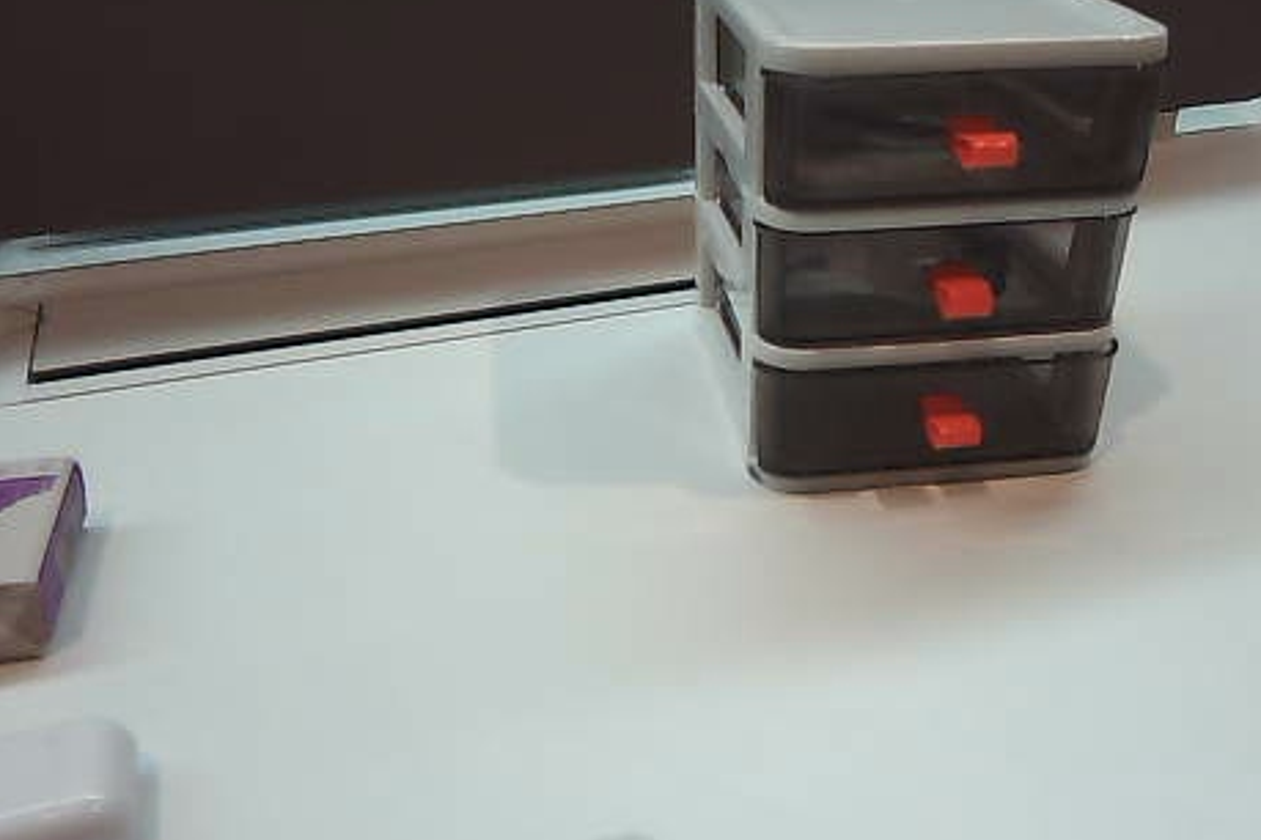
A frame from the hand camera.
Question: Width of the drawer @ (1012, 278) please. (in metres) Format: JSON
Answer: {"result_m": 0.037}

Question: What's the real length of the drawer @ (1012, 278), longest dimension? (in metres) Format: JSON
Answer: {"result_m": 0.126}

